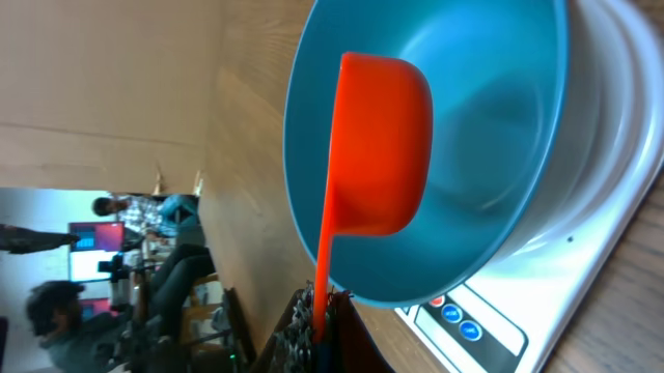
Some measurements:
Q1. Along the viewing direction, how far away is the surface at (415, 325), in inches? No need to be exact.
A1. 9 in.

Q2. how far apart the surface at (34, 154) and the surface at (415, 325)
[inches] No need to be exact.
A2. 35 in.

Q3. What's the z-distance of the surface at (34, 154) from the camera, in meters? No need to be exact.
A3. 0.73 m.

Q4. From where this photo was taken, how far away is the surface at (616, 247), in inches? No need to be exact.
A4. 6 in.

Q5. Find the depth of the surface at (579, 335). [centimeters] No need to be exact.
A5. 16 cm.

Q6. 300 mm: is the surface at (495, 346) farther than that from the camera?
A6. Nope.

